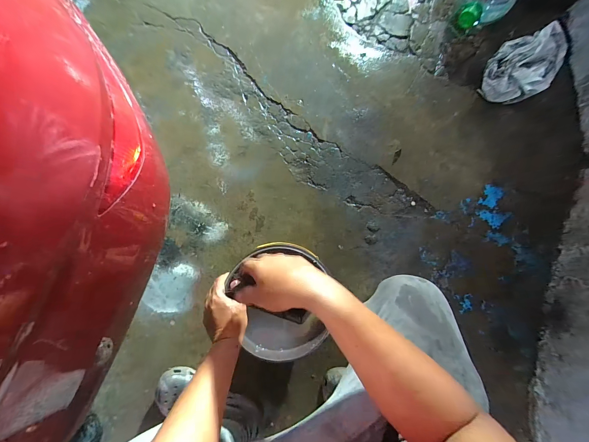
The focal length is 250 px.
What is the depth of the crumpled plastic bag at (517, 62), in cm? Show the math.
Opposite edges: (478, 90), (566, 52)
True span ≈ 28.2 cm
Span in the image = √((566 - 478)² + (90 - 52)²) = 96 px
Depth = focal length × true span / span in the image = 250 × 28.2 / 96 = 73.4 cm
